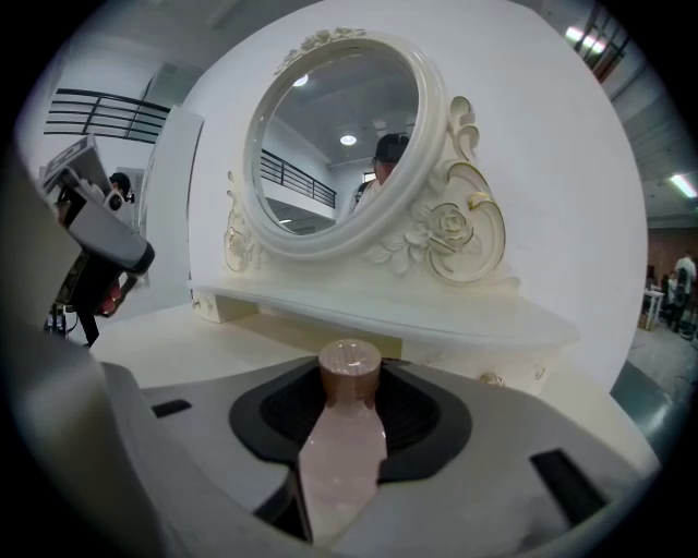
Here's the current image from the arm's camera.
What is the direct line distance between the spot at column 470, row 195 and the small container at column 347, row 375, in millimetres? 265 mm
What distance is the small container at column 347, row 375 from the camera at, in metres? 0.08 m
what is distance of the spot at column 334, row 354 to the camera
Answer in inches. 4 in
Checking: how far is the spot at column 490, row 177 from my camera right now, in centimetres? 17 cm
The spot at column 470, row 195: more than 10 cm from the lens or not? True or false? true
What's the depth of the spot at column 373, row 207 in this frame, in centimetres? 24 cm
